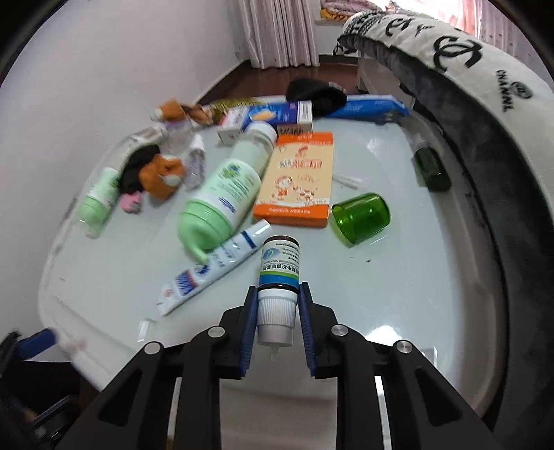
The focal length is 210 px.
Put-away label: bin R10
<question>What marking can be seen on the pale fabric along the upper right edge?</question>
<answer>It has dark, looping script-like lettering or scrollwork on it.</answer>
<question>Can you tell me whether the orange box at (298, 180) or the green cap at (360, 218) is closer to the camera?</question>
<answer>the green cap</answer>
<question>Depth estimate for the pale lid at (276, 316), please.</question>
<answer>around 4.2 in</answer>
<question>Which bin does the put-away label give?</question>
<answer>The label gives bin R10.</answer>
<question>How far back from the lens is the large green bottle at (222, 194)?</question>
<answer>around 6.4 in</answer>
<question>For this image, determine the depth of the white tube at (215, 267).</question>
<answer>around 6.3 in</answer>
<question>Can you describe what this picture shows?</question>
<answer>A black robot gripper holds a small bottle over a white surface scattered with bottles, boxes, a tube and other small items.</answer>
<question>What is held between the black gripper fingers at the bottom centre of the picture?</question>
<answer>A small bottle with a white cap</answer>
